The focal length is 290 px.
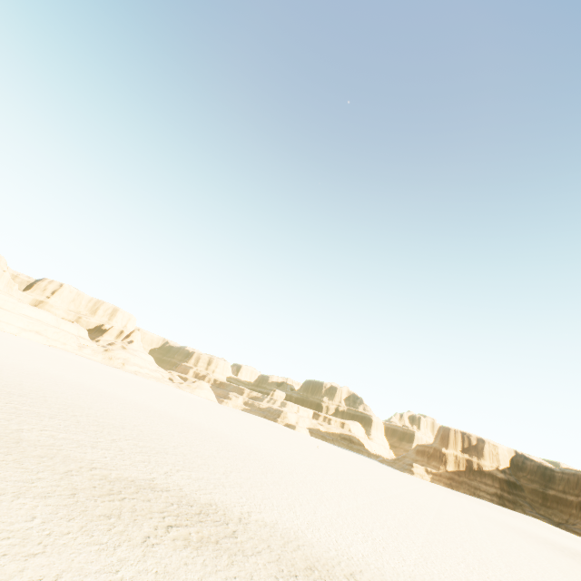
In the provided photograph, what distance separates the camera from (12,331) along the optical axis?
226ft

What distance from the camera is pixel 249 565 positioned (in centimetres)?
675

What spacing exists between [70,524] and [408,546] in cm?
1334

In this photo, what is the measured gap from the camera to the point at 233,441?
83.5 feet

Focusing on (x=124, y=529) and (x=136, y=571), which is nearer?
(x=136, y=571)

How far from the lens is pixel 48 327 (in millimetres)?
78125

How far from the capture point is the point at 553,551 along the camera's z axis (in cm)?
2806

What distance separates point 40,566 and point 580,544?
7934 centimetres

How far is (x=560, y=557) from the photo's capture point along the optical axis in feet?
83.9

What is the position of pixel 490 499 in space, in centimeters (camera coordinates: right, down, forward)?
(4681, 4894, 6794)

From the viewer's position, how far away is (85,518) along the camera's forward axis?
629 cm

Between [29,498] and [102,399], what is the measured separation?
1921 cm

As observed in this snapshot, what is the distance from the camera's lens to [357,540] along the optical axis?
11109 mm

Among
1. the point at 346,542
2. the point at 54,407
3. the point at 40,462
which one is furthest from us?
the point at 54,407

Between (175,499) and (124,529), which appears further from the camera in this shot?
(175,499)

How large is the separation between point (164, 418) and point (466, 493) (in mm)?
79809

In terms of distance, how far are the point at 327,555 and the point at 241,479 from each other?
6211 mm

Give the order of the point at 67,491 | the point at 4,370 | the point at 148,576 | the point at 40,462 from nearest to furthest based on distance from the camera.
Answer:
the point at 148,576 < the point at 67,491 < the point at 40,462 < the point at 4,370

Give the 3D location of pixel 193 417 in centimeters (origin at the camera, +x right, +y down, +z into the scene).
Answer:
(-1117, 1463, 3356)

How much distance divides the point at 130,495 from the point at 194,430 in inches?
668

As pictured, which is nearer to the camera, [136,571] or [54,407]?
[136,571]

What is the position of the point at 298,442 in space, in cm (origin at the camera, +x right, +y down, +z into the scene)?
(140, 2763, 5278)

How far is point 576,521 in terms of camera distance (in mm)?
63219
